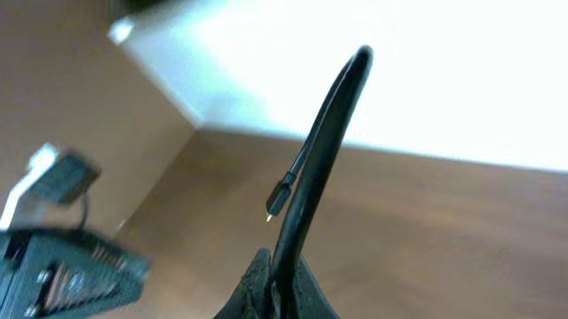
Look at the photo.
How far into the scene is the surface at (384, 162), counting from the camera in centimetres? A rough figure will do.
Answer: It's 61 cm away.
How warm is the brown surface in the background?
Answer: Can't tell from the photo
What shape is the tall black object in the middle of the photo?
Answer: Long, narrow and slightly curved
In this image, is the white wall @ (426, 81) over 20 cm away from the camera? Return a boolean.
Answer: true
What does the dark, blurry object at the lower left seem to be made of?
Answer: It seems to be made of hard plastic or metal, though the blur makes it hard to be certain.
